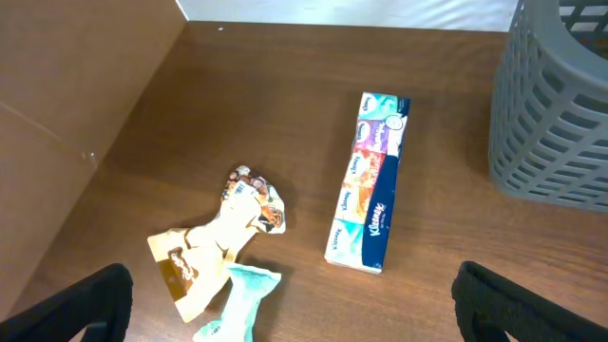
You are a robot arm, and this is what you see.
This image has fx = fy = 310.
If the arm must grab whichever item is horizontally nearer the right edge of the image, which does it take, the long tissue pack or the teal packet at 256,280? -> The long tissue pack.
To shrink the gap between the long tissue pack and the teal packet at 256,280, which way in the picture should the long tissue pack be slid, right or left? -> Left.
